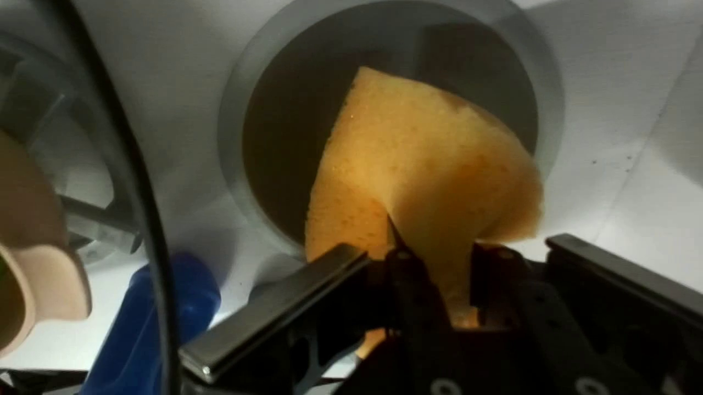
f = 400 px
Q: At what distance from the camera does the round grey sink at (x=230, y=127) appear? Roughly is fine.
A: ~19 cm.
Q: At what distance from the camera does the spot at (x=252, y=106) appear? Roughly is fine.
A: ~19 cm.
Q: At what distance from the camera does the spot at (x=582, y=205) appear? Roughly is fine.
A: ~22 cm.
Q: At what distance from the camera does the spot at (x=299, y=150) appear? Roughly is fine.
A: ~20 cm.
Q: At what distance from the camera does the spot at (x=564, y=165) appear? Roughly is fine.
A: ~20 cm.
